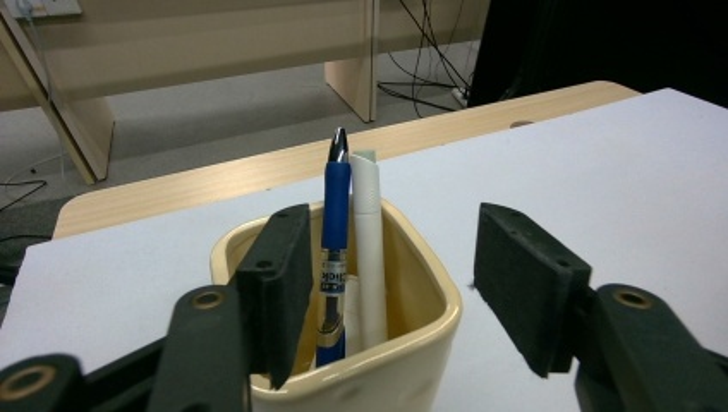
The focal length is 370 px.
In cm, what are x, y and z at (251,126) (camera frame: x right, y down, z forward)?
(-56.2, -40.2, 186.5)

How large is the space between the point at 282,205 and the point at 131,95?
2.27 meters

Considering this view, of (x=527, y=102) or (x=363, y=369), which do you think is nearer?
(x=363, y=369)

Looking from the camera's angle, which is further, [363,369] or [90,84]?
[90,84]

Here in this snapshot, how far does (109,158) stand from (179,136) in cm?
30.9

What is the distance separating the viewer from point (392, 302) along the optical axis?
187mm

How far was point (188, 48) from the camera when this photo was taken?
135.5cm

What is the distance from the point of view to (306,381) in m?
0.11

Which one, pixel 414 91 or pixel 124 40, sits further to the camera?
pixel 414 91

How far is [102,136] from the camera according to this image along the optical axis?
165.4 centimetres

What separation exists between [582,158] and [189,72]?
1423 millimetres

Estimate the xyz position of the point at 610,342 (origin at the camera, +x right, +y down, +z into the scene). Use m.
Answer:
(0.039, 0.022, 0.059)

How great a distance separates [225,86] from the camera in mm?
2235

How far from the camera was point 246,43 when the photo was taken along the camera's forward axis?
1.42 metres

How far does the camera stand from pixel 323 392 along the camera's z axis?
4.41 inches

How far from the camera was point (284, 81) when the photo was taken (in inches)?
89.93

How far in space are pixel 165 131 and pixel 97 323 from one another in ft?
5.95
